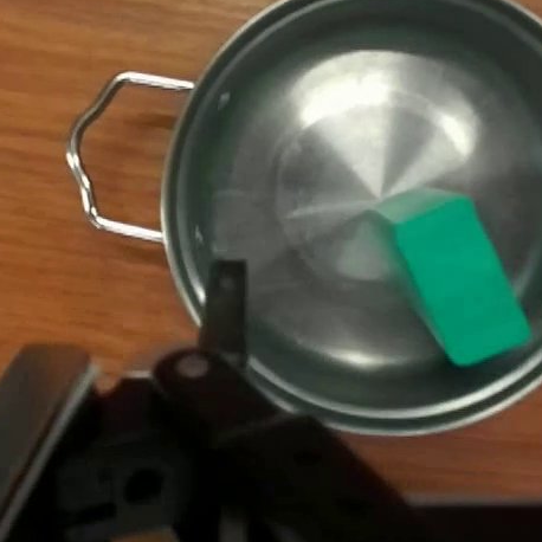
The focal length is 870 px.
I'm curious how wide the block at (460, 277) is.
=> Around 0.020 m.
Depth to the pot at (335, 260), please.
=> Around 0.204 m.
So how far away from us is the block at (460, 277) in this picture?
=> Around 0.180 m.
